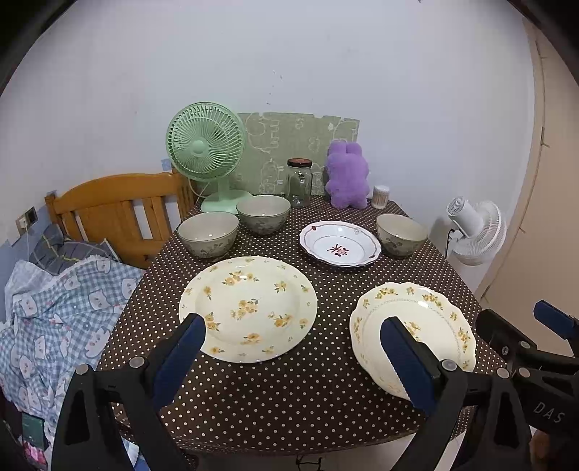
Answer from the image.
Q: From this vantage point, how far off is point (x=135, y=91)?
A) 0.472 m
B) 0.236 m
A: A) 0.472 m
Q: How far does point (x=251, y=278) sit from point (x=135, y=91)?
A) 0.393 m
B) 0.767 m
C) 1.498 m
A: B) 0.767 m
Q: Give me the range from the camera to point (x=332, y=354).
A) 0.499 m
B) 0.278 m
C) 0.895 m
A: B) 0.278 m
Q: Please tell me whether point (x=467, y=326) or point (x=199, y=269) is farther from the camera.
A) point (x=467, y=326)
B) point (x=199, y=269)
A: B) point (x=199, y=269)
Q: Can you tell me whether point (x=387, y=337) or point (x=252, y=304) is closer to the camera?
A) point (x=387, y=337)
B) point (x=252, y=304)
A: A) point (x=387, y=337)
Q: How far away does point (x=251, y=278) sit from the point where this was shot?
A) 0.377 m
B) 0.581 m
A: A) 0.377 m
